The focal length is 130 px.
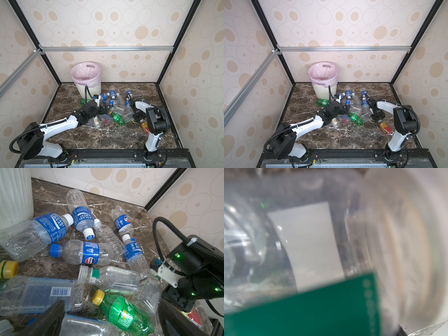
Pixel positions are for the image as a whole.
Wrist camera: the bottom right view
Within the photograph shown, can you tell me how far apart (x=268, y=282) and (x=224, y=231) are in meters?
0.029

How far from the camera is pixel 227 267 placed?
0.065 m

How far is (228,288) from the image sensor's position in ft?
0.235

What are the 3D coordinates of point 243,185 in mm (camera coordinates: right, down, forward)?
(-29, -20, 49)

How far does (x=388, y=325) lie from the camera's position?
3.13 inches

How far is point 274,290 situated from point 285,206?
0.045 metres

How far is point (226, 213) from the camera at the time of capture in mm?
53

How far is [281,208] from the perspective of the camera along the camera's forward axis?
55 millimetres

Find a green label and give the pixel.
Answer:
(303, 318)

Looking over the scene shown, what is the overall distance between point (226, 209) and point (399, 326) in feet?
0.339

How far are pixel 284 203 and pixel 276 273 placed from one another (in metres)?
0.034

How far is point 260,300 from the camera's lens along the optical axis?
8.1cm

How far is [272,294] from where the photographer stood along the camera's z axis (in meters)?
0.080

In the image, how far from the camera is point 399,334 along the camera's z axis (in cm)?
7.1

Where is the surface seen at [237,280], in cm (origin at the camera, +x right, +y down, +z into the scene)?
(-4.5, 1.2, 7.0)
